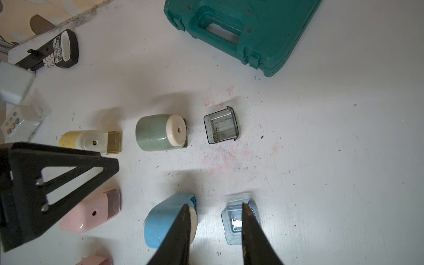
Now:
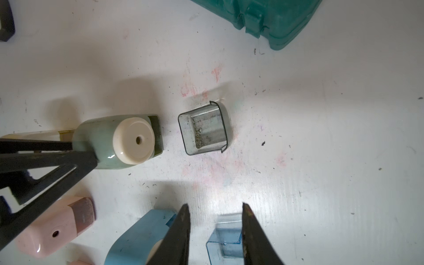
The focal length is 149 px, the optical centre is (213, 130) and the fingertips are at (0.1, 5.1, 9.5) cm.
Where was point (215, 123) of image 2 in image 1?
[228, 123]
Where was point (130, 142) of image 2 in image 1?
[175, 129]
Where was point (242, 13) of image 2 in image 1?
[247, 55]
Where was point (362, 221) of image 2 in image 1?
[332, 190]
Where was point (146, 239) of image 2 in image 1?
[177, 205]
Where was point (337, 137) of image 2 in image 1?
[310, 130]
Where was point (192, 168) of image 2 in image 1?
[210, 158]
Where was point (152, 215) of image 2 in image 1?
[176, 196]
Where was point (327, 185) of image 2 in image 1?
[307, 164]
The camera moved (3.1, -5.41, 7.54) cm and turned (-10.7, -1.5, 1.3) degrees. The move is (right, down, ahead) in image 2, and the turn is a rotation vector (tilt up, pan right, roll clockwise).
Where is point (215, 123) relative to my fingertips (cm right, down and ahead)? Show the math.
Match in image 1: (228, 123)
Lens distortion: small
With the camera's turn undone = (228, 123) rotated by (10.7, 1.5, -1.3) degrees = (232, 94)
Disparity in y = 94 - 123 = -29 px
Pixels from centre = 94 - 130 = -36 px
Depth = (focal length · move down - pixels from centre · move ahead) / disparity = (149 · (-5.41) - (-36) · 7.54) / (-29) = (-806.09 - (-271.44)) / (-29) = -534.65 / (-29) = 18.4 cm
Right of the camera = (x - centre x) · depth / focal length = (215 - 213) · 18.4 / 149 = 0.2 cm
Down from the camera = (y - centre y) · depth / focal length = (123 - 130) · 18.4 / 149 = -0.9 cm
Offset = (right, down, depth) - fingertips = (0.2, -0.9, 18.4) - (0.1, 5.1, 9.5) = (0.1, -6.0, 8.9) cm
Would the fingertips close on that exact spot? no
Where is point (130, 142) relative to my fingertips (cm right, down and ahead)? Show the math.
Match in image 1: (175, 129)
Lens distortion: small
With the camera's turn undone = (175, 129) rotated by (10.7, 1.5, -1.3) degrees = (178, 102)
Disparity in x = 178 - 130 = 48 px
Pixels from centre = 178 - 213 = -35 px
Depth = (focal length · move right - pixels from centre · move ahead) / disparity = (149 · 3.1 - (-35) · 7.54) / 48 = (461.9 - (-263.9)) / 48 = 725.8 / 48 = 15.1 cm
Right of the camera = (x - centre x) · depth / focal length = (130 - 213) · 15.1 / 149 = -8.4 cm
Down from the camera = (y - centre y) · depth / focal length = (142 - 130) · 15.1 / 149 = 1.2 cm
Offset = (right, down, depth) - fingertips = (-8.4, 1.2, 15.1) - (0.1, 5.1, 9.5) = (-8.5, -3.9, 5.6) cm
Would the fingertips close on that exact spot? no
